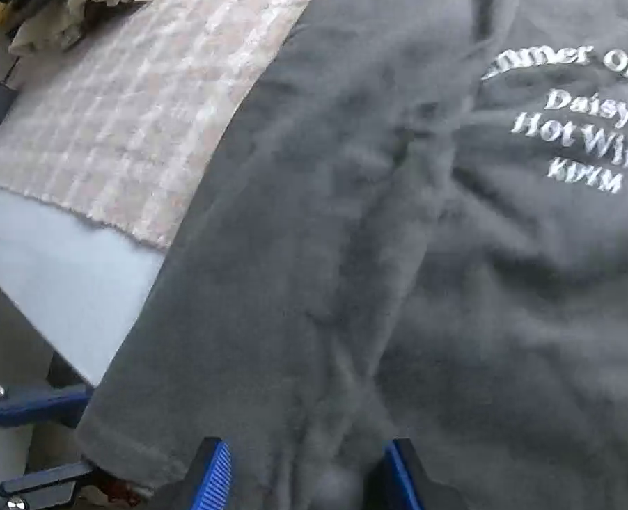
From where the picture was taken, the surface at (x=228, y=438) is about 0.125m away.
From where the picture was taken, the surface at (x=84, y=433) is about 0.147m away.
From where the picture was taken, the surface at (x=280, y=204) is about 0.150m away.
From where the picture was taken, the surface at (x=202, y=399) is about 0.134m away.
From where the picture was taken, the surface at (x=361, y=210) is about 0.141m away.
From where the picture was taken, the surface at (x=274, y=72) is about 0.179m away.
